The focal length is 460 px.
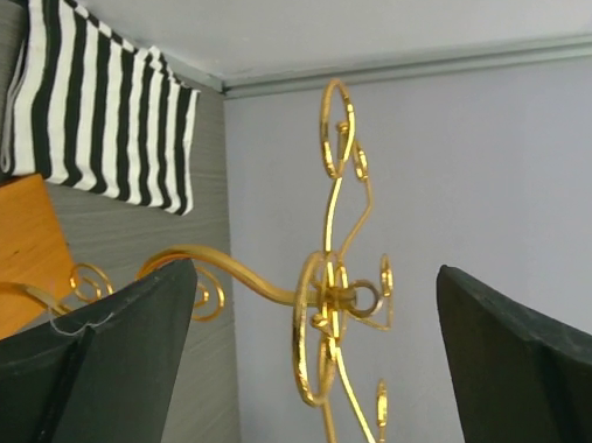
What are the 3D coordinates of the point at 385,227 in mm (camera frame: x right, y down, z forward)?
(158, 11, 798)

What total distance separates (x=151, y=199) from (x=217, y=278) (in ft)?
0.733

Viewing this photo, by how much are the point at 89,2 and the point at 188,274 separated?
493mm

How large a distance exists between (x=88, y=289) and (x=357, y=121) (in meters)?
0.509

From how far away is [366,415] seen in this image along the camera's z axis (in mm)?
839

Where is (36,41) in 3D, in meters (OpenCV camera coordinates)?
(-0.245, -0.171, 0.442)

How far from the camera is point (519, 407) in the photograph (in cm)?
8.3

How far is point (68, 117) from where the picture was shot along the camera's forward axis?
1.587 feet

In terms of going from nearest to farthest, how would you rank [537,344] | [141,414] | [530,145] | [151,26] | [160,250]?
[537,344] < [141,414] < [151,26] < [160,250] < [530,145]

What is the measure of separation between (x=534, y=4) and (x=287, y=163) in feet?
1.521

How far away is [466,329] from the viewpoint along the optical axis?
113 millimetres

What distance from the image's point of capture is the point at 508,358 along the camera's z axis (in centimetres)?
8.8

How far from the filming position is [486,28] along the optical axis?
0.622 m

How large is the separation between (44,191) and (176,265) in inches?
14.44

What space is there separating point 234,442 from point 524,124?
73.5cm

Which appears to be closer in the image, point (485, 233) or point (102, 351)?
point (102, 351)

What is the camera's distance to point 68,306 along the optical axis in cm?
48.6

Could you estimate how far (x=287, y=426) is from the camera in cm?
88.8

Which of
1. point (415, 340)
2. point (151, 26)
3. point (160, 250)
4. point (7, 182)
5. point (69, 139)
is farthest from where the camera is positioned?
point (415, 340)

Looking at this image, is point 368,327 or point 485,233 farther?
point 368,327

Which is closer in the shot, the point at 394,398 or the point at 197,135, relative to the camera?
the point at 197,135

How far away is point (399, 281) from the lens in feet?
2.614

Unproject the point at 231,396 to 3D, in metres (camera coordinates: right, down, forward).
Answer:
(-0.112, 0.309, 0.813)
